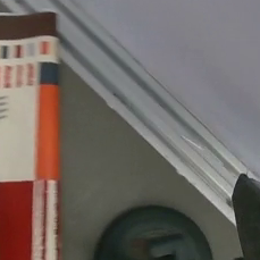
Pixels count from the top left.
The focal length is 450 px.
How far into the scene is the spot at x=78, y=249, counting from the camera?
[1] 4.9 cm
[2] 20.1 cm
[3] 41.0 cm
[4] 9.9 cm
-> 3
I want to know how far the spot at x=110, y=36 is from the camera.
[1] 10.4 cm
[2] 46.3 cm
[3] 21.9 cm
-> 2
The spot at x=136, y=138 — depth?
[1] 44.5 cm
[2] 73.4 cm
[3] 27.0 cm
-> 1
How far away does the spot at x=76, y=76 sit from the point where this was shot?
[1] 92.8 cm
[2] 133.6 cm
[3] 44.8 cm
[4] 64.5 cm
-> 3
